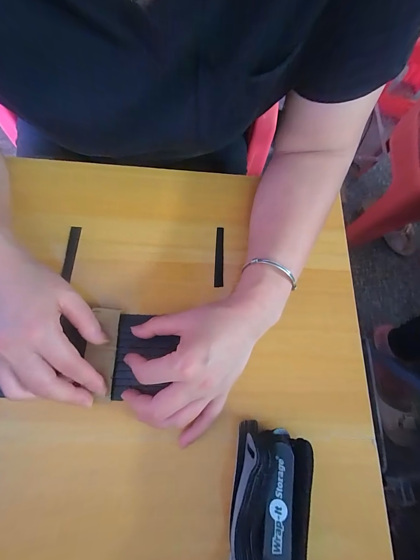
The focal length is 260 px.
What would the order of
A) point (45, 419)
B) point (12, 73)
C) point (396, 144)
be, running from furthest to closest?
point (396, 144)
point (45, 419)
point (12, 73)

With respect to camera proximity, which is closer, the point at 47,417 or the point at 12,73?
the point at 12,73

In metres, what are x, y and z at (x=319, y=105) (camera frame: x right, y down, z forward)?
(0.100, -0.159, 0.236)

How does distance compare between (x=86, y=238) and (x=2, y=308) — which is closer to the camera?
(x=2, y=308)

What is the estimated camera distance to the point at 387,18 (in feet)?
0.608

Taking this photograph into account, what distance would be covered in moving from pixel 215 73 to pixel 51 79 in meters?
0.126

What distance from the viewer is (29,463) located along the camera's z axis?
28.3 cm

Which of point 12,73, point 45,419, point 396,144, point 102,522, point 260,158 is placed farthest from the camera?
point 396,144

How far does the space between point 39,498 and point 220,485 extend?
18.9cm

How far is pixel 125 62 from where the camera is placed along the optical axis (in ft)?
0.630

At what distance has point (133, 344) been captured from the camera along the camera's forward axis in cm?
24.5

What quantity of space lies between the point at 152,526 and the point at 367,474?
0.731ft

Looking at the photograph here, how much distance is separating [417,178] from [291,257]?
0.625 metres

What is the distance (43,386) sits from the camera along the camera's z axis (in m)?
0.202

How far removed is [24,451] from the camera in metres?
0.286

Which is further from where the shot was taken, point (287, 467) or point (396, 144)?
point (396, 144)

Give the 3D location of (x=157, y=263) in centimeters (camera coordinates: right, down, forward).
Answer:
(-6.0, -1.9, 29.2)

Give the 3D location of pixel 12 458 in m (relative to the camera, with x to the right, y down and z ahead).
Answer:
(-0.215, 0.195, 0.280)

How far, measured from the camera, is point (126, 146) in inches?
10.28

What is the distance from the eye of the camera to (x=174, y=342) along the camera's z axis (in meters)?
0.238

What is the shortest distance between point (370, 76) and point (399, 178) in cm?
61.7

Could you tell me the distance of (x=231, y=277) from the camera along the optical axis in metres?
0.285

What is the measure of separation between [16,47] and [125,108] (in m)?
0.075
